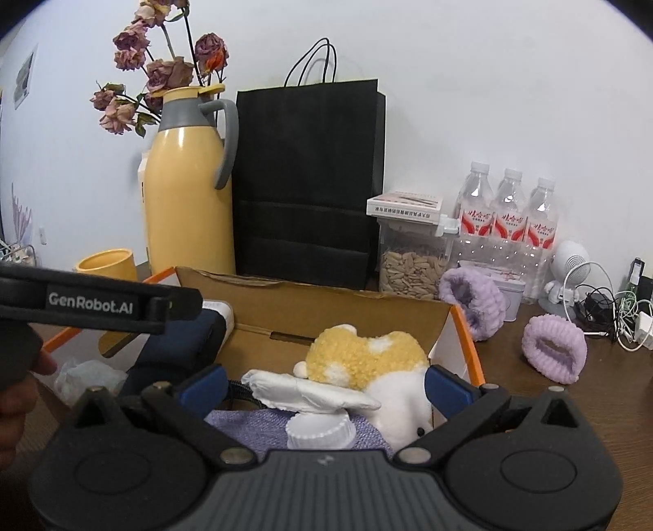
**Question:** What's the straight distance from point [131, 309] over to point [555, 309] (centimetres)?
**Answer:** Straight line: 58.9 cm.

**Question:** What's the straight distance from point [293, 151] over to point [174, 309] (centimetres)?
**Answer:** Straight line: 38.0 cm.

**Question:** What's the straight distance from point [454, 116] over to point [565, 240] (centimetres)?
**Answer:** Straight line: 29.6 cm.

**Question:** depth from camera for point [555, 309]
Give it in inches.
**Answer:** 17.0 in.

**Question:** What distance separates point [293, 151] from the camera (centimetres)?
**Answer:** 43.8 cm or so.

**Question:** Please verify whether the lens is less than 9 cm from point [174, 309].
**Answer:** no

